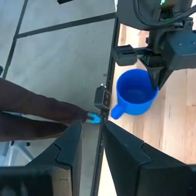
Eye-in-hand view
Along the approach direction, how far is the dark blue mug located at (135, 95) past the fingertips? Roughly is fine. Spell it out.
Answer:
thirty centimetres
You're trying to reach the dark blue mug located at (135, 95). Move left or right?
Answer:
right
